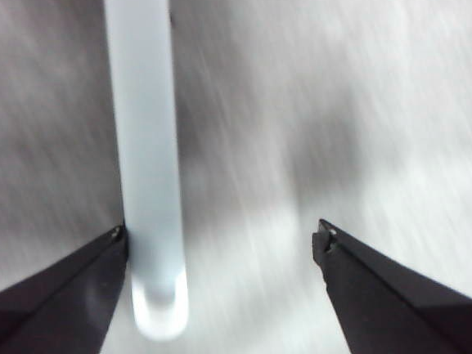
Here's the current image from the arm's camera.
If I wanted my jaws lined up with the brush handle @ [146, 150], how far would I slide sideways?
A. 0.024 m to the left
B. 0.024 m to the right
A.
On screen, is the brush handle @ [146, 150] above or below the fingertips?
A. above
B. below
A.
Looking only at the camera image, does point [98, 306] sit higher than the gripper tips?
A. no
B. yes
A.
